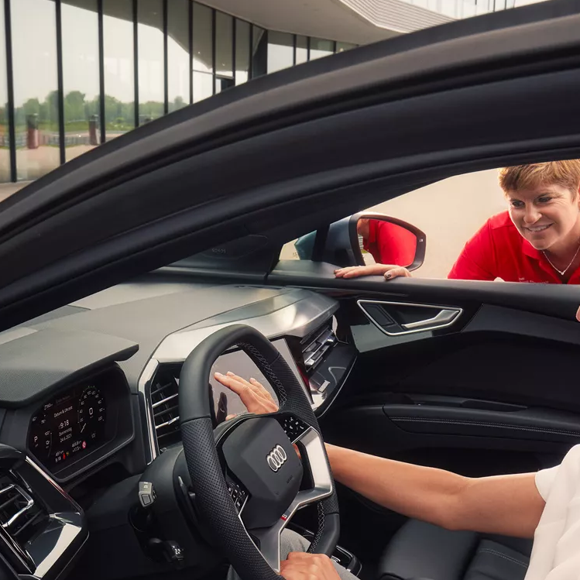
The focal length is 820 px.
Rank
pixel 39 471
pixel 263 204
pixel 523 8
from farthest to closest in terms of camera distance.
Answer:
pixel 39 471 → pixel 263 204 → pixel 523 8

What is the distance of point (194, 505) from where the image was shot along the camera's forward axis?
152 cm

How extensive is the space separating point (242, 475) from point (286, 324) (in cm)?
123

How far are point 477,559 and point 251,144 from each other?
1.68 meters

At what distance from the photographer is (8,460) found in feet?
4.55

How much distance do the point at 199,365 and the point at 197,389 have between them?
0.16 ft

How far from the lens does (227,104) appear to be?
0.72 m

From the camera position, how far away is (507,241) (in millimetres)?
3328

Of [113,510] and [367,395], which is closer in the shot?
[113,510]

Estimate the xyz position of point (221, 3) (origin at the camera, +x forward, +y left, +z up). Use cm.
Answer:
(1725, 137, 580)

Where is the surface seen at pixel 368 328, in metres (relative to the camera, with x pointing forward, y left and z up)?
(3.15, -0.30, -0.15)

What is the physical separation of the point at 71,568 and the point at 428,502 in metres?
0.70

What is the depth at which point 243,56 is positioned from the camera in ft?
64.3

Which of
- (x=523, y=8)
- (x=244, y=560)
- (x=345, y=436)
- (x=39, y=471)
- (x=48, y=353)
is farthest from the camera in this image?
(x=345, y=436)

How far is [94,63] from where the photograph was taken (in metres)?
13.3

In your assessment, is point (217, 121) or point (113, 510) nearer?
point (217, 121)

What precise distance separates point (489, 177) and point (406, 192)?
9.70 ft

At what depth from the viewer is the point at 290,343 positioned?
2508 mm

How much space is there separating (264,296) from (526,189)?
96 centimetres

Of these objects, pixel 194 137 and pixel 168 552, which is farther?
pixel 168 552

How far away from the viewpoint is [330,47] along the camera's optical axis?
83.0 feet

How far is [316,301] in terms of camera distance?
9.41 ft

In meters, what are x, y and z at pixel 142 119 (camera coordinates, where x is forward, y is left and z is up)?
(15.18, 2.64, 3.04)
